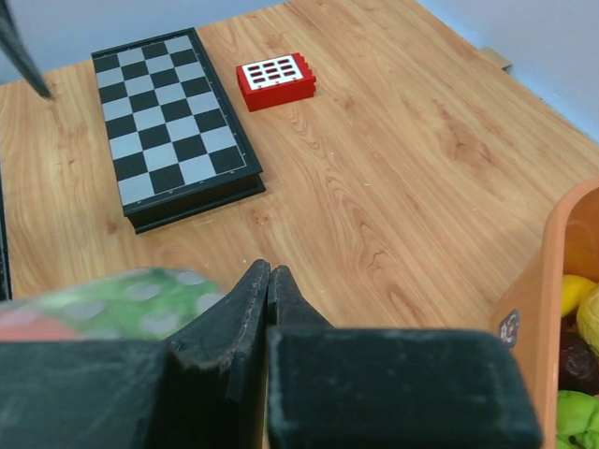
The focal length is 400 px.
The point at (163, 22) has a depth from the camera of 26.9 inches.
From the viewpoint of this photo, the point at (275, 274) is 5.0 inches away.
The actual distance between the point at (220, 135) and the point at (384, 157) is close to 8.1 inches.
